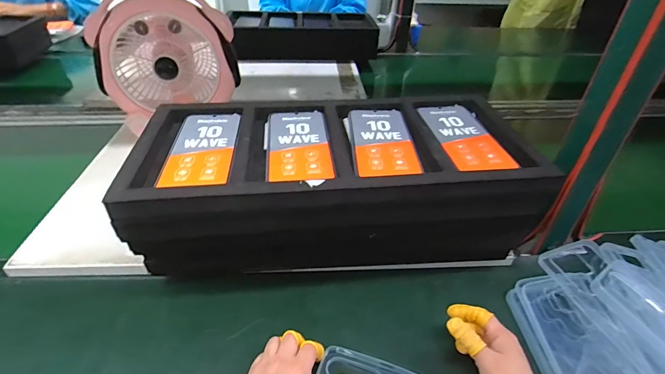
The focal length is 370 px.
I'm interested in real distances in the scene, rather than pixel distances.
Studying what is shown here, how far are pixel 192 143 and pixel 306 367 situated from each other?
29.2 cm

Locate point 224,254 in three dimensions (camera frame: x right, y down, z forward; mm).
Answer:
(-136, 84, 464)

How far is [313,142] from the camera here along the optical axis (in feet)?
1.555

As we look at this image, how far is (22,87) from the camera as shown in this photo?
3.538ft

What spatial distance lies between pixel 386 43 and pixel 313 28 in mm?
285

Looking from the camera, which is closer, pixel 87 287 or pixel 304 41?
pixel 87 287

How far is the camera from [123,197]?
368mm

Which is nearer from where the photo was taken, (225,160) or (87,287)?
(225,160)

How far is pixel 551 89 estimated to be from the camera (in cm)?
146.3

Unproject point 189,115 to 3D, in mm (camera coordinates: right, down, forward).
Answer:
(-197, -99, 513)

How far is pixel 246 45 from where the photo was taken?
116.3 centimetres

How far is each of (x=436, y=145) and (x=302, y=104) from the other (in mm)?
210

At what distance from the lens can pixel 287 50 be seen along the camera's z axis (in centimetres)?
118.0

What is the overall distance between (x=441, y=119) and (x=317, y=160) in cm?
20.4

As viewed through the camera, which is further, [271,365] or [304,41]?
[304,41]

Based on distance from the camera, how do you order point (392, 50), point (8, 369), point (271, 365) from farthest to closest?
point (392, 50) → point (8, 369) → point (271, 365)

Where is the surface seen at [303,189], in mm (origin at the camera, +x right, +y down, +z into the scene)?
(-30, 2, 384)

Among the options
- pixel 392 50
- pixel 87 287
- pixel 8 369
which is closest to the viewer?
pixel 8 369

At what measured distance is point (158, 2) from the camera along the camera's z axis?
2.139ft

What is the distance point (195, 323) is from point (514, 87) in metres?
1.706

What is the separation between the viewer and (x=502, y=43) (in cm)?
162.5

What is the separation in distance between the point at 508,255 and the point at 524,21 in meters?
1.538

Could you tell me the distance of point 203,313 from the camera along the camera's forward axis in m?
0.472
